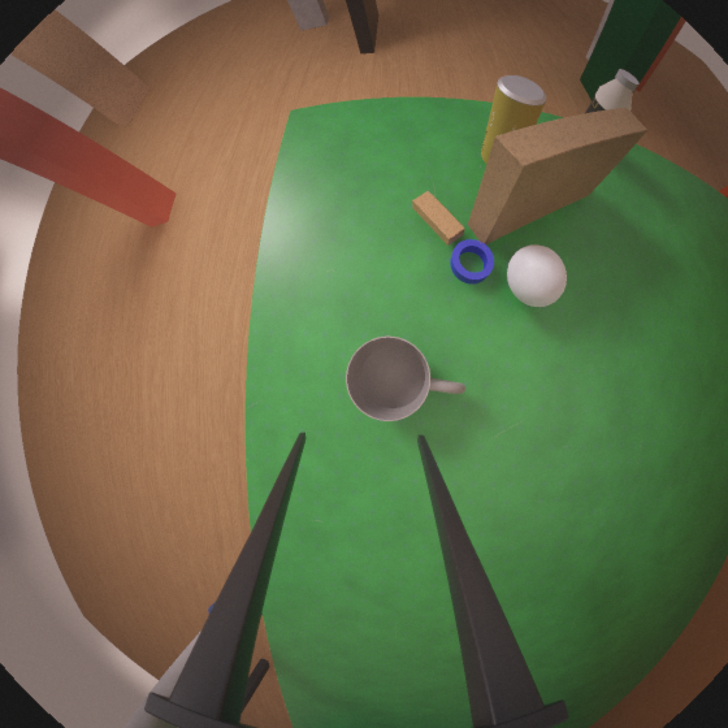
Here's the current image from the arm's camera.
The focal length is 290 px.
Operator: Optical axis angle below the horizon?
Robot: approximately 80 deg
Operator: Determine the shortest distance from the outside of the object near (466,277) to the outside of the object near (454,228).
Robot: approximately 1.0 cm
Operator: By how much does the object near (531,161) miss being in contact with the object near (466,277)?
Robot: approximately 0.6 cm
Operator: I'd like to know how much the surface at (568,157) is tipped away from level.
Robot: approximately 89 deg
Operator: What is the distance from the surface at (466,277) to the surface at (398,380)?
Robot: approximately 13.4 cm
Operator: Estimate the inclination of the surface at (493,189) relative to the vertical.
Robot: approximately 0 deg
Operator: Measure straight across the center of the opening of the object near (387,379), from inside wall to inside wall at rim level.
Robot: approximately 7.4 cm
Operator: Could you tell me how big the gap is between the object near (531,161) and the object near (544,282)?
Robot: approximately 3.0 cm
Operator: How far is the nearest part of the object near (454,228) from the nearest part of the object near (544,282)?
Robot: approximately 6.2 cm
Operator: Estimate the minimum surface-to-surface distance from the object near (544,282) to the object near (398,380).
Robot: approximately 10.9 cm
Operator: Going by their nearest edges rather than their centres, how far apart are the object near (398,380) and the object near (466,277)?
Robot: approximately 9.6 cm
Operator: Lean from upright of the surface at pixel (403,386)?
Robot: approximately 90 deg
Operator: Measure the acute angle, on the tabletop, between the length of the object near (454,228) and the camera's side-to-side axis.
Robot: approximately 54 deg
